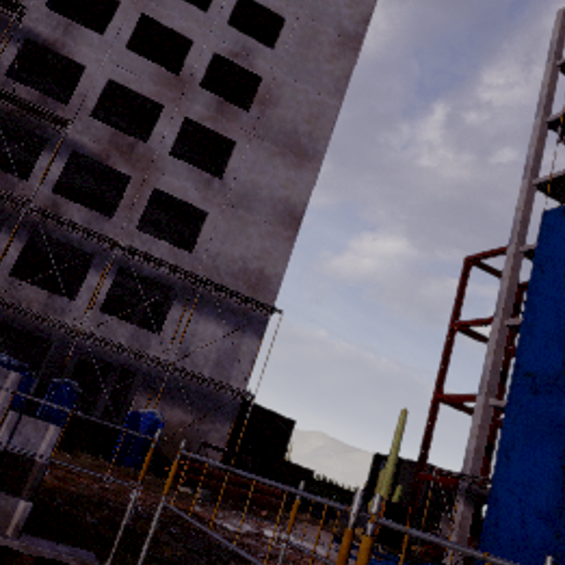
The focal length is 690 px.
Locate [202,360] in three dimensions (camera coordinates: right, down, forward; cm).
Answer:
(-359, 330, 3260)

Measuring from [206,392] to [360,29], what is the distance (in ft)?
71.5

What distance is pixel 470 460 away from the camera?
3298cm

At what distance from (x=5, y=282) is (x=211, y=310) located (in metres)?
8.96

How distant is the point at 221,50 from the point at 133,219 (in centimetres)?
1012

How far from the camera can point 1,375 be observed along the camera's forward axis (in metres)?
7.68

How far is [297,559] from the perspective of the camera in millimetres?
16708

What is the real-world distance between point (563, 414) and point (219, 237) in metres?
16.9

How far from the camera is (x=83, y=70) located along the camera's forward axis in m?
33.4

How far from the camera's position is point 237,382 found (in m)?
33.1

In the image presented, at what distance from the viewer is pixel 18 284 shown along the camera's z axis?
29.7 m

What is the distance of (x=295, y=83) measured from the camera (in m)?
36.2

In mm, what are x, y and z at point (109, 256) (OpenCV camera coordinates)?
(-7683, -1378, 31446)

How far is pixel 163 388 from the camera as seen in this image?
30.0 meters

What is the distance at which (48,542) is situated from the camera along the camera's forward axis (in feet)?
26.0

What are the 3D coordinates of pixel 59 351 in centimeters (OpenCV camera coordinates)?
(-931, 266, 3026)

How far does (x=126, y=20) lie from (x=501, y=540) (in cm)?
2801
